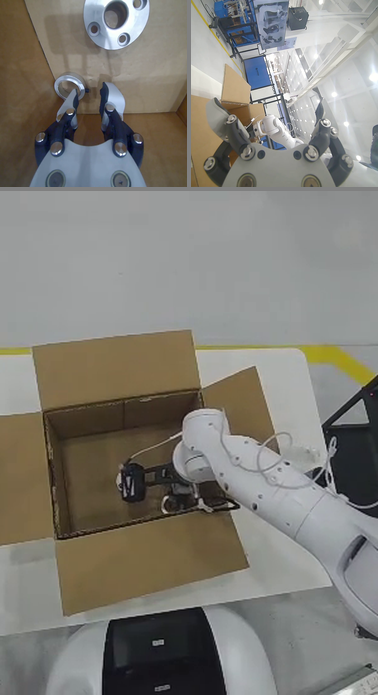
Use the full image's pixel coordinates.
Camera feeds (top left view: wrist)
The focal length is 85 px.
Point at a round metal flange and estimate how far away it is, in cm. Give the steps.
Location: (135, 23)
Edges: (84, 25), (145, 25)
Span in pixels = 145 - 84 = 61 px
Real span ≈ 5.3 cm
Depth = focal length × real span / span in pixels = 85 × 5.3 / 61 = 7.4 cm
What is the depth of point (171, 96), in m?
0.132
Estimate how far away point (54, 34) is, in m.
0.099
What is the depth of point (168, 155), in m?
0.104
